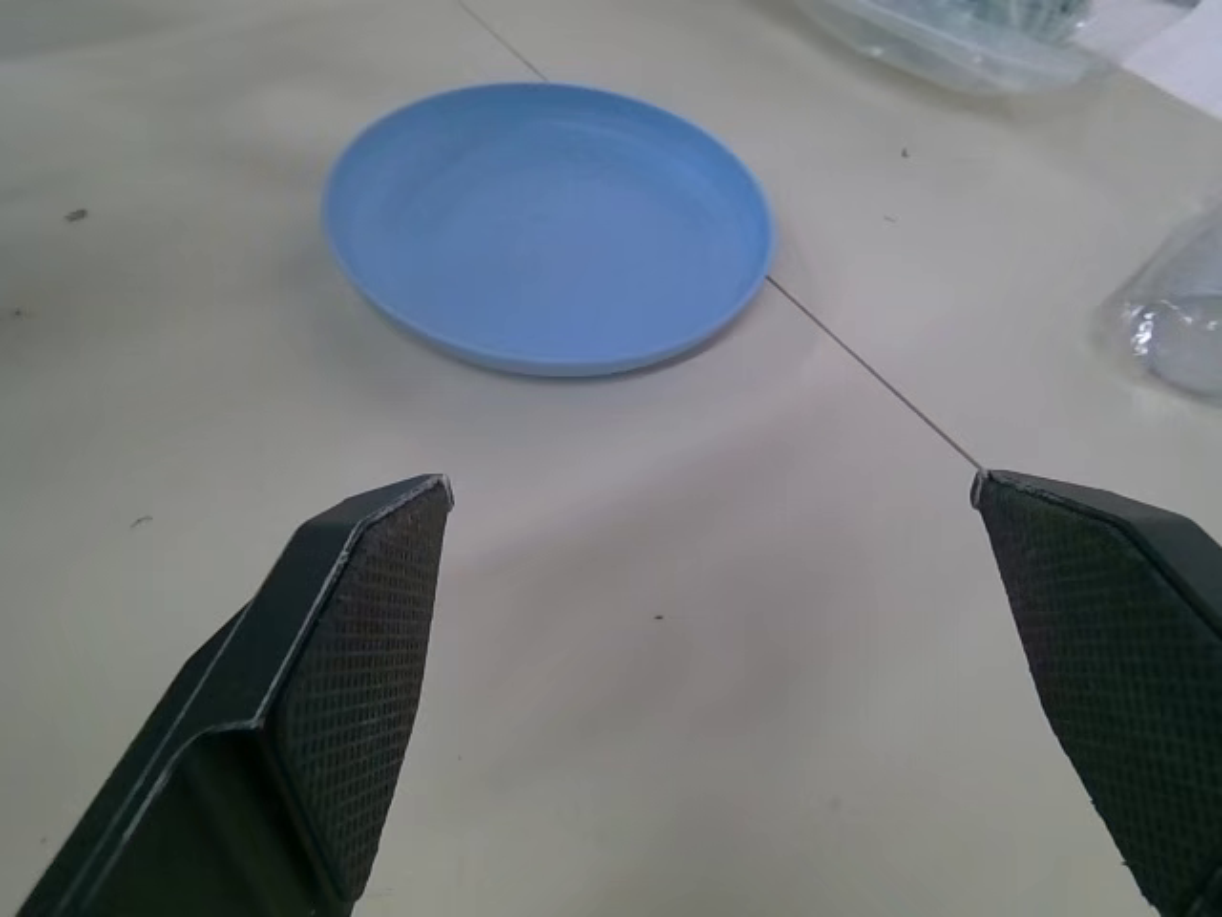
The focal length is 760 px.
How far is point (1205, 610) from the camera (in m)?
0.063
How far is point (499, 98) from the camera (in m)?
0.402
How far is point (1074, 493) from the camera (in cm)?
8.6
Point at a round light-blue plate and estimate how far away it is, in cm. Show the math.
Position in the image: (554, 230)
Edge pixels: (325, 230), (772, 230)
Span in pixels = 772 - 325 = 447 px
True span: about 20.5 cm
Depth = focal length * true span / span in pixels = 760 * 20.5 / 447 = 34.9 cm
